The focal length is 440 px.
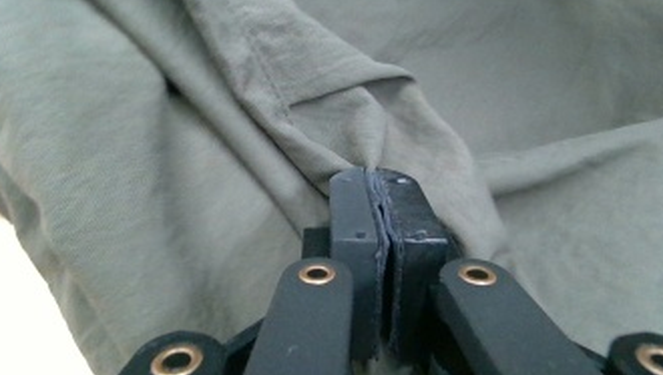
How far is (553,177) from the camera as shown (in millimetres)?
146

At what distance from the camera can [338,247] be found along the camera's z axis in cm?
8.0

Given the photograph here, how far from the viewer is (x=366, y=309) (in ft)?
0.26

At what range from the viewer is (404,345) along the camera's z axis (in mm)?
81

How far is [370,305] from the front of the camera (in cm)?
8.1

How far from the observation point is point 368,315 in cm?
8.1

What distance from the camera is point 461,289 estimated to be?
6.9cm

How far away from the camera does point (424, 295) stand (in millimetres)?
79

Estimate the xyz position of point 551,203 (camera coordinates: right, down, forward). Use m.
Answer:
(0.073, 0.005, 0.143)

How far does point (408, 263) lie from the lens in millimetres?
78
